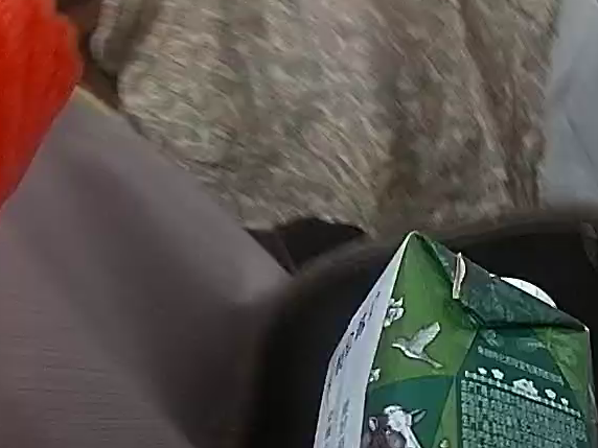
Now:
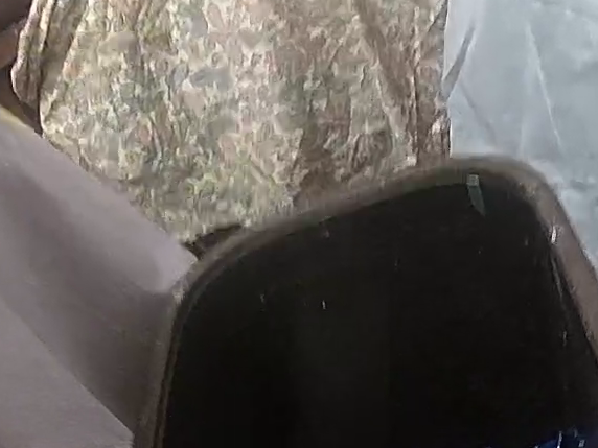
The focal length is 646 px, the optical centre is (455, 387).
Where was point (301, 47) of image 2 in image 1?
[399, 46]
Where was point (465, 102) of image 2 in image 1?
[567, 126]
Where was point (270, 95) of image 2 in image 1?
[362, 92]
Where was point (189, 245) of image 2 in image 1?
[269, 243]
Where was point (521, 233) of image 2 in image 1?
out of view
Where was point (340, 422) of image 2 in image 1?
out of view
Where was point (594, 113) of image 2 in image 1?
out of view
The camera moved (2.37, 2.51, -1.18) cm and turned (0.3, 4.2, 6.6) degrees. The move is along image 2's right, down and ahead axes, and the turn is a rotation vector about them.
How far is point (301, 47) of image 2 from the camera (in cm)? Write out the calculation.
Match in image 1: (399, 46)
Lens distortion: too large to triangulate
Depth ≈ 65.4 cm
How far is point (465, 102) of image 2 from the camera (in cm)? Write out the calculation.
Match in image 1: (567, 126)
Lens distortion: too large to triangulate
Depth ≈ 57.1 cm
